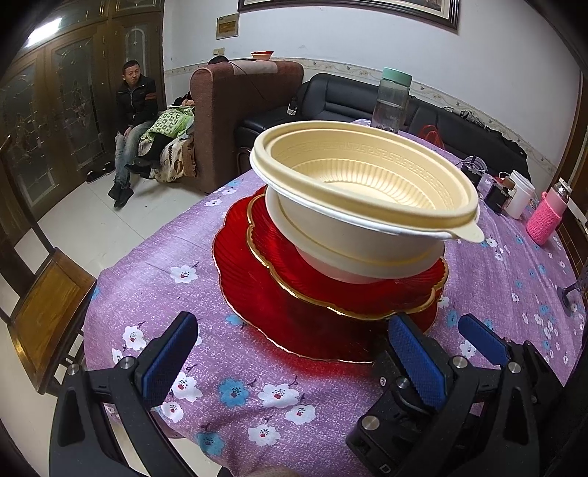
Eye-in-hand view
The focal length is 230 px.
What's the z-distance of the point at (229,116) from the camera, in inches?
45.4 in
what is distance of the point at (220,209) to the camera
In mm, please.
262 mm
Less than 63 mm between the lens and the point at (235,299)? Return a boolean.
False
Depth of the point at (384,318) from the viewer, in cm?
11.3 cm
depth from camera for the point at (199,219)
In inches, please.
9.7 in
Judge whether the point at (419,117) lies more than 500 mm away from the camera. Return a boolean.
True
